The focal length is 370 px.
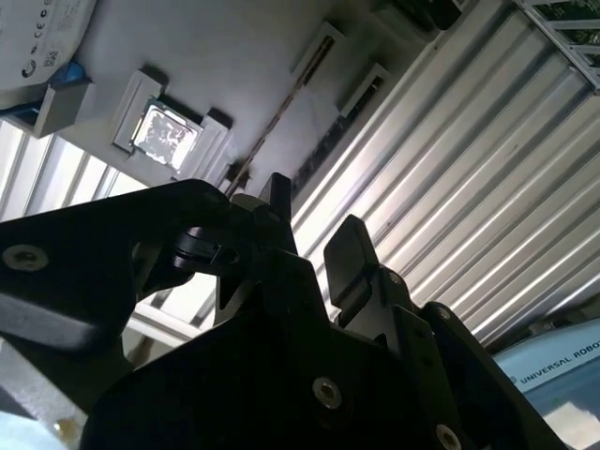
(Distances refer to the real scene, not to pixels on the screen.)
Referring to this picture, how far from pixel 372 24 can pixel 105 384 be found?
22.4cm

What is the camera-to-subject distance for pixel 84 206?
0.272ft

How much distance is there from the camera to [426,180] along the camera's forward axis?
0.891 ft

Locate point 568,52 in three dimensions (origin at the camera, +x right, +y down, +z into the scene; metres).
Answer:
(0.160, -0.103, 0.218)

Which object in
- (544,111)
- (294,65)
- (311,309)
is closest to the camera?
(311,309)

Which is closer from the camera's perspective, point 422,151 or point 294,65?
point 294,65

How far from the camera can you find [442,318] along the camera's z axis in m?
0.109

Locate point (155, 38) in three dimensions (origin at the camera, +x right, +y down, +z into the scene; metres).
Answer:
(-0.086, -0.111, 0.219)

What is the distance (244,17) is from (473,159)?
18.1 centimetres

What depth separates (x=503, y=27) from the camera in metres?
0.224

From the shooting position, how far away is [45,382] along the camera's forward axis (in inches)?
2.31

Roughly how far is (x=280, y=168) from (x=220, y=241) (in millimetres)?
163

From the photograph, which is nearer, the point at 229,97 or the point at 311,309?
the point at 311,309

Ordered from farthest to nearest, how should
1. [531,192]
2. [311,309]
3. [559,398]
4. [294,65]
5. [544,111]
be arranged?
[559,398]
[531,192]
[544,111]
[294,65]
[311,309]

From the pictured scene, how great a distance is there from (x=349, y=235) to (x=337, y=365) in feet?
0.252

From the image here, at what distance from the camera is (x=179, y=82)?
0.758ft

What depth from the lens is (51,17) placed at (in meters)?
0.180

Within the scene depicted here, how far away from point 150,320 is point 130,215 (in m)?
0.284

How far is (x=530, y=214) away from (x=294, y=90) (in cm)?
20.4

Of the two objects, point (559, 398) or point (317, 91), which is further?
point (559, 398)

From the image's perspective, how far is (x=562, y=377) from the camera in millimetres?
325

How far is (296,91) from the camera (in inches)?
9.17

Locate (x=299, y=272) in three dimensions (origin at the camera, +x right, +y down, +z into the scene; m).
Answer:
(0.000, 0.012, 0.095)
